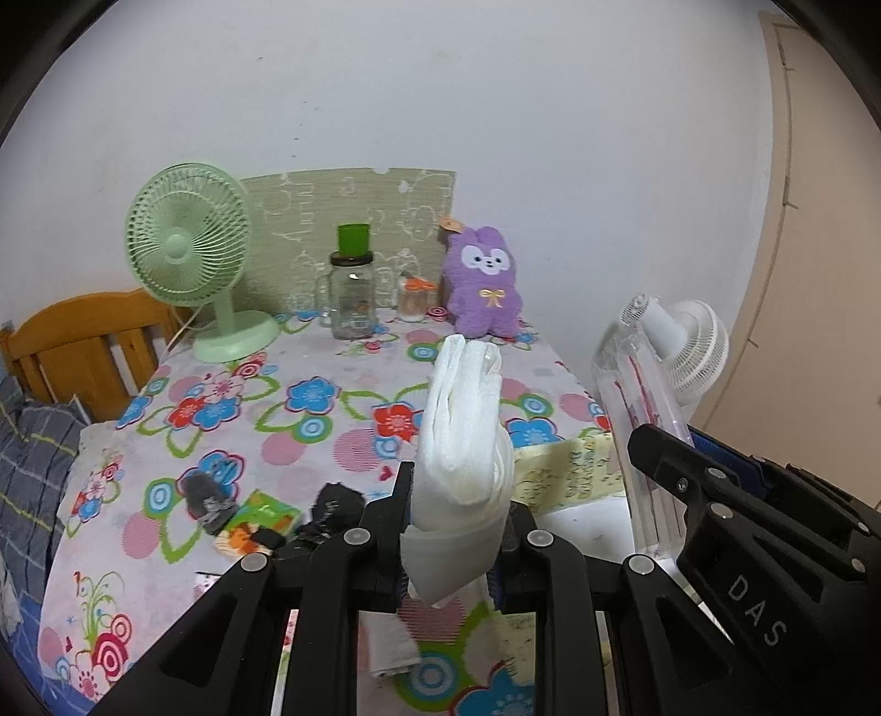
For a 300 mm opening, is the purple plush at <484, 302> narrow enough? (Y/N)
Y
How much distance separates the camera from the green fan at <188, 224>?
306 mm from the camera.
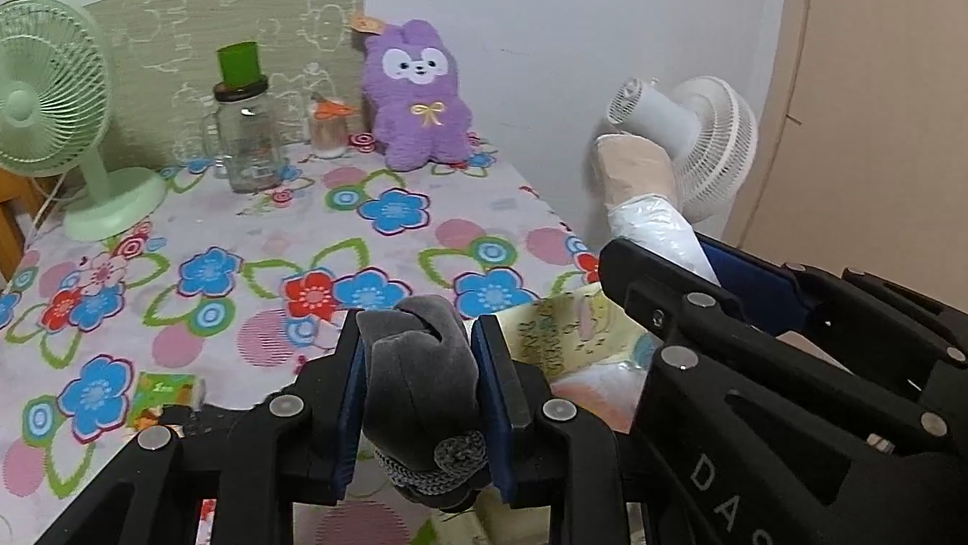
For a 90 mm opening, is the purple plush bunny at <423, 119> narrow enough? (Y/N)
N
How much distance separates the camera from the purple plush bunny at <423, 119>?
567 mm from the camera.
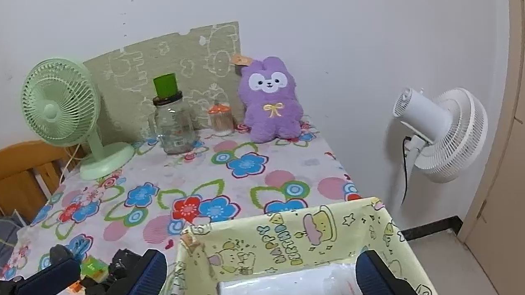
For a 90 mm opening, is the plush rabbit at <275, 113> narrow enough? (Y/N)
N
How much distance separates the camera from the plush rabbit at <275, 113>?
554 mm from the camera.
